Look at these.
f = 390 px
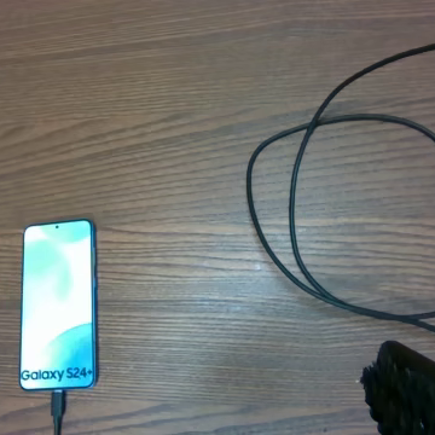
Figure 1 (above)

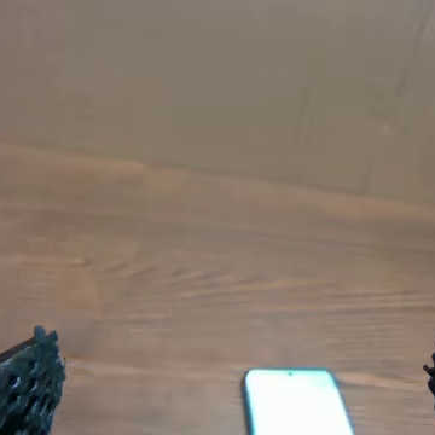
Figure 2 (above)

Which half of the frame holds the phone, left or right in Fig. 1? left
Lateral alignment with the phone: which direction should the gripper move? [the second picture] right
